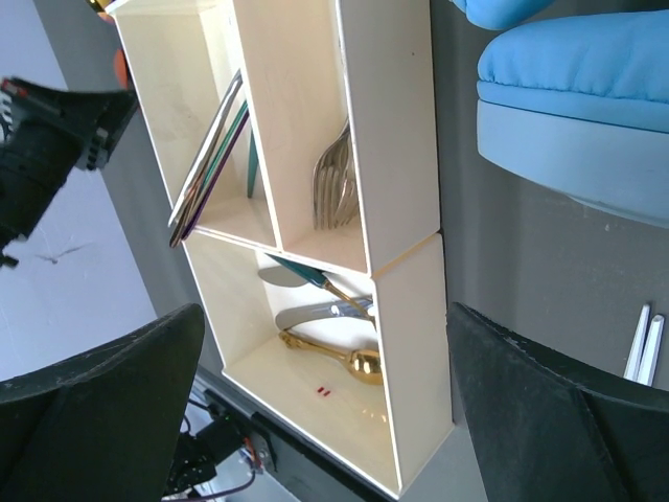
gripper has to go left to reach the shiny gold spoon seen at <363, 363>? nope
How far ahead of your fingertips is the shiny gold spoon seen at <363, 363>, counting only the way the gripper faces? 7.1 centimeters
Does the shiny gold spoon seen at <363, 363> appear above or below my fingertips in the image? below
